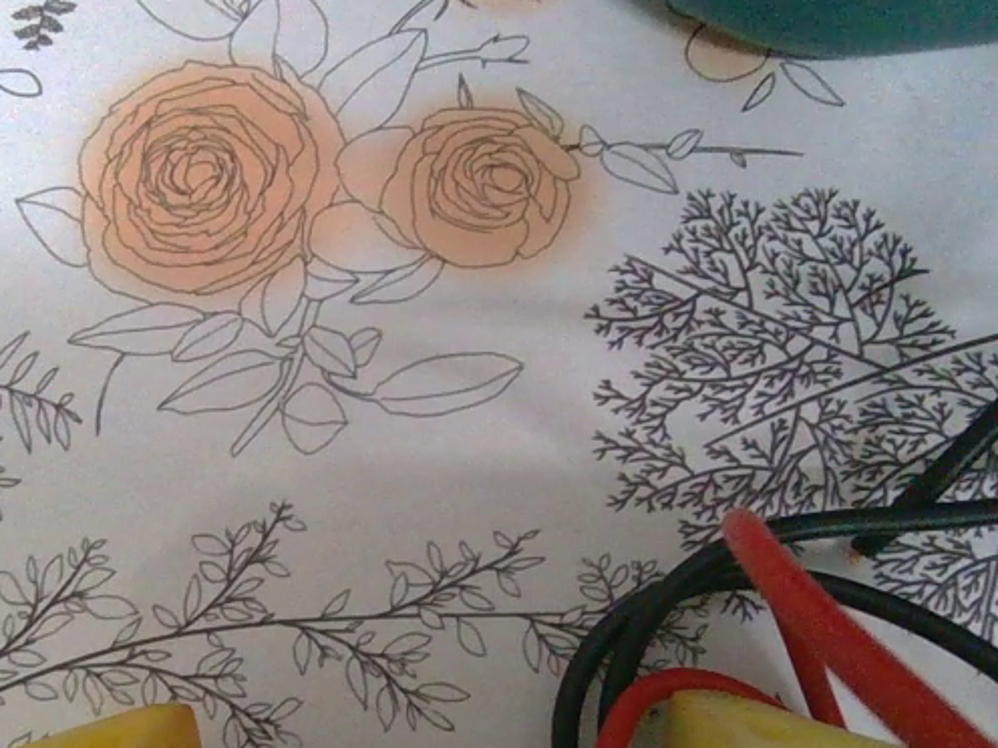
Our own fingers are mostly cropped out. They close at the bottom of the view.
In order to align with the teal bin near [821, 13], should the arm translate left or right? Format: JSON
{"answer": "right"}

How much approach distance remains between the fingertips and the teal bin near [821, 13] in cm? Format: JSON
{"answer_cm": 4.5}

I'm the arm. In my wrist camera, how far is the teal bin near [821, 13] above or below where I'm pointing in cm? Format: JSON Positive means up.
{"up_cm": 7.9}

